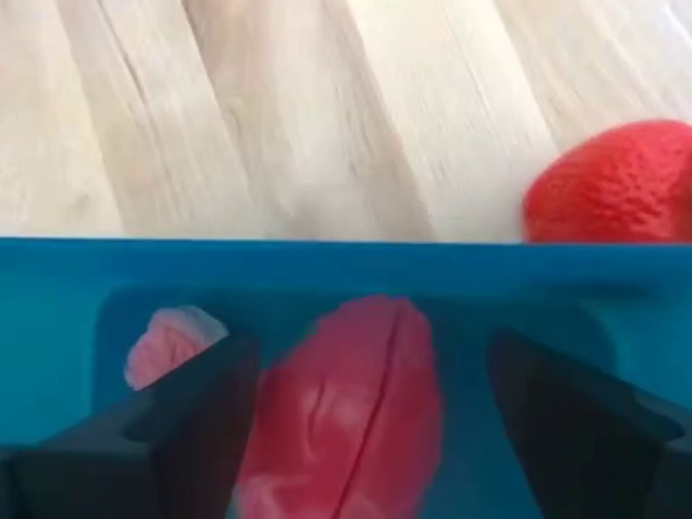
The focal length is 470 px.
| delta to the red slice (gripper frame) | 0.9 centimeters left / 2.0 centimeters down / 1.6 centimeters back. |
